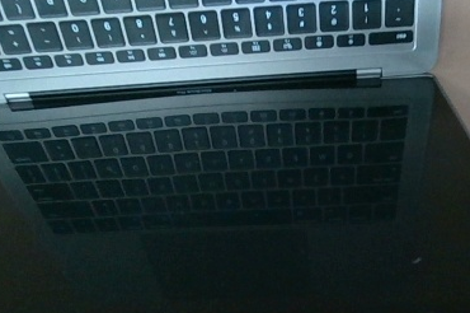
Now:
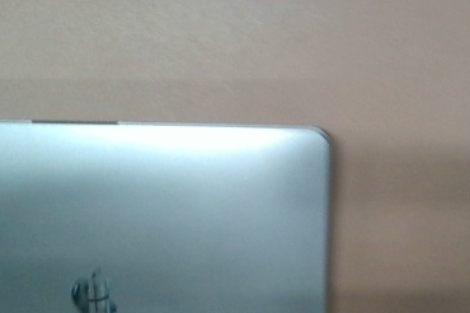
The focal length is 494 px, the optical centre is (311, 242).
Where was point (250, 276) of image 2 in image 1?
out of view
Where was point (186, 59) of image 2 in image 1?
out of view
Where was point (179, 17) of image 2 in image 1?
out of view
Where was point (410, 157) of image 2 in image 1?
out of view
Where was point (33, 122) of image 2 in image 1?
out of view
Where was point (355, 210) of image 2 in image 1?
out of view
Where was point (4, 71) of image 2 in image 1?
out of view
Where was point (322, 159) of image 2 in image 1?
out of view
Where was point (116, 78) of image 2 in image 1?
out of view
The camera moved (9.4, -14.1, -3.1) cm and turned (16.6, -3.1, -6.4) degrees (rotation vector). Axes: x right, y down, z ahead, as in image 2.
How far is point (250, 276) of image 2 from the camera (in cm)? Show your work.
Same point in image 1: out of view, so can't triangulate
Depth by eye ~ 31.3 cm
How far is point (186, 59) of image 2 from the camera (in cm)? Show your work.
Same point in image 1: out of view, so can't triangulate
Depth by eye ~ 28.4 cm
